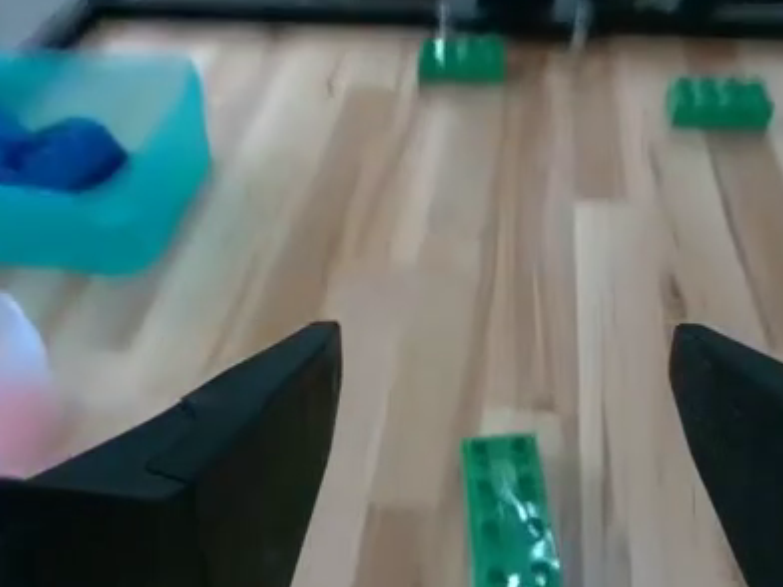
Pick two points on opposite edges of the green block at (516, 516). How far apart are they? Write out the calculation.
Actual size ≈ 3.0 cm
Edge pixels: (468, 520), (548, 514)
Size in the image = √((548 − 468)² + (520 − 514)²) = 80 px
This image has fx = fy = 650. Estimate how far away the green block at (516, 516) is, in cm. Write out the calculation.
Depth = focal length × actual size / size in the image = 650 × 3.0 / 80 = 24.4 cm
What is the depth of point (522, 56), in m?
0.50
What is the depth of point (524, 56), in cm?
50.1
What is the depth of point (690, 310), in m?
0.33
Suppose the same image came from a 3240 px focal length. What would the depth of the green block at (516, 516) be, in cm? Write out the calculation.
Depth = focal length × actual size / size in the image = 3240 × 3.0 / 80 = 121.5 cm
